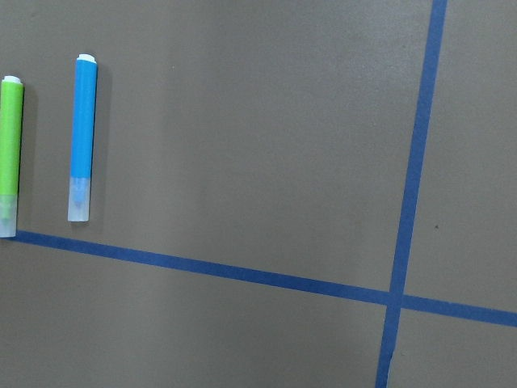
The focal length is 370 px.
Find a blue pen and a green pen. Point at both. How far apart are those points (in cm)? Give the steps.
Blue pen: pixel (82, 137), depth ≈ 29.7 cm
Green pen: pixel (10, 153), depth ≈ 30.5 cm
Offset across the image ≈ 6.5 cm
Depth offset = 30.5 - 29.7 = 0.8 cm
Distance = √(offset across the image² + depth offset²) = √(6.5² + 0.8²) = 6.5 cm
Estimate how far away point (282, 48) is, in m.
0.28
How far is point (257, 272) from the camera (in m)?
0.29
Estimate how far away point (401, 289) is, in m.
0.27
